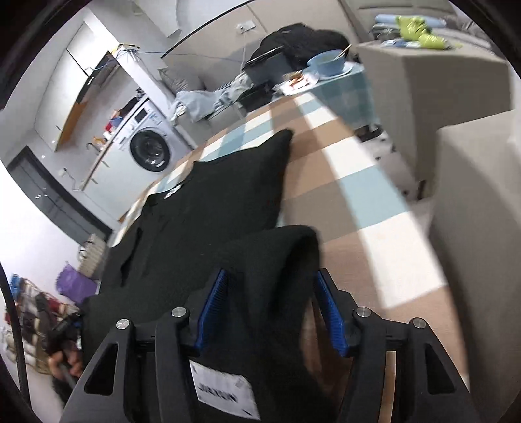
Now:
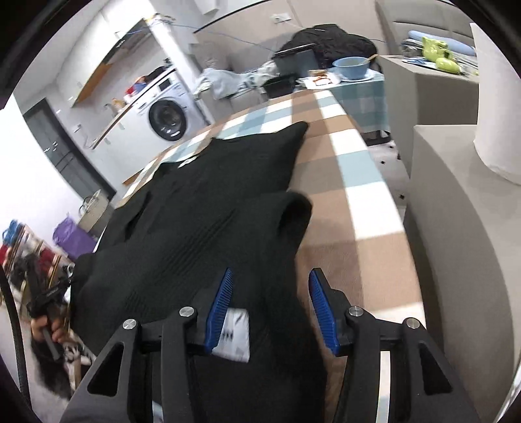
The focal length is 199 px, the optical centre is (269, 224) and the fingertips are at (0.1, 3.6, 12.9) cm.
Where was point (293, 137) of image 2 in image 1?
[278, 148]
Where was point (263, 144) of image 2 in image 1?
[248, 160]
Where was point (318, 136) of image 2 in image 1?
[305, 142]
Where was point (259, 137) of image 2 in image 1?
[242, 154]
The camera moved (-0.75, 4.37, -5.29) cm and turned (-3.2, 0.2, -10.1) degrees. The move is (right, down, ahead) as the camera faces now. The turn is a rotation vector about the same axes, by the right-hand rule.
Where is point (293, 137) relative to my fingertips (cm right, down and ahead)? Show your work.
Match in image 1: (278, 148)
Lens distortion: too large to triangulate
Depth by eye ≈ 26.4 cm
Right of the camera ≈ 3.5 cm
Down from the camera ≈ -12.4 cm
Offset = (right, down, depth) - fingertips = (3.5, -12.4, 26.4) - (0.1, 3.6, 12.9) = (3.4, -16.0, 13.5) cm
Is that point where the fingertips would close? no
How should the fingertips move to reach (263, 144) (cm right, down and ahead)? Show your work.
Match in image 1: (248, 160)
Lens distortion: too large to triangulate
Depth by eye ≈ 28.9 cm
Right of the camera ≈ -0.8 cm
Down from the camera ≈ -12.4 cm
Offset = (right, down, depth) - fingertips = (-0.8, -12.4, 28.9) - (0.1, 3.6, 12.9) = (-0.9, -16.0, 16.0) cm
Is that point where the fingertips would close? no
